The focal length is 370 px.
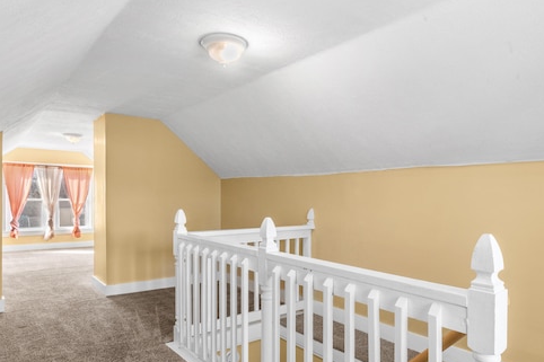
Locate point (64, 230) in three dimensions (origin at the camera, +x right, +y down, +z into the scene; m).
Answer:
(-4.54, 1.10, 8.33)

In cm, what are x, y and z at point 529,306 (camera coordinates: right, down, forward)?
(165, 80, 229)

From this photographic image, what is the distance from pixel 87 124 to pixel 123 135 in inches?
33.0

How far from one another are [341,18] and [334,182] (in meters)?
1.81

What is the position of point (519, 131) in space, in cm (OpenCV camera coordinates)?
(148, -29, 217)

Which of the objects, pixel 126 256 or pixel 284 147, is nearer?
pixel 284 147

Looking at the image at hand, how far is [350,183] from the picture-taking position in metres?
3.47

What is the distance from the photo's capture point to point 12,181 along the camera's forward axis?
25.3 feet

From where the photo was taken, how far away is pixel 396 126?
269cm

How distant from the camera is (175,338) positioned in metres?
2.93

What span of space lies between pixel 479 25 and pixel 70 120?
467 centimetres

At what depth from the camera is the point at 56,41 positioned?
6.04 ft

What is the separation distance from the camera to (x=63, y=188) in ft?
27.8

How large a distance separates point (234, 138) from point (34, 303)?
9.16ft

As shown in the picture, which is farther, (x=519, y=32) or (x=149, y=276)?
(x=149, y=276)

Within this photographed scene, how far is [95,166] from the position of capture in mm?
4901

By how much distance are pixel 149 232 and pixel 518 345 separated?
157 inches

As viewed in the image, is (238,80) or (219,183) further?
(219,183)

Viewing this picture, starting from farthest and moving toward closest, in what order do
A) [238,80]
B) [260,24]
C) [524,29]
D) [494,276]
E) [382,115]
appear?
[238,80] → [382,115] → [260,24] → [524,29] → [494,276]

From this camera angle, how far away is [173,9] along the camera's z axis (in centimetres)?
206

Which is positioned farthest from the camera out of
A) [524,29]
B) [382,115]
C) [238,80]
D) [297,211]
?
[297,211]

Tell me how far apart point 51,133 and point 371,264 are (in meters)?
5.29

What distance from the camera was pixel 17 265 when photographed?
20.3 ft
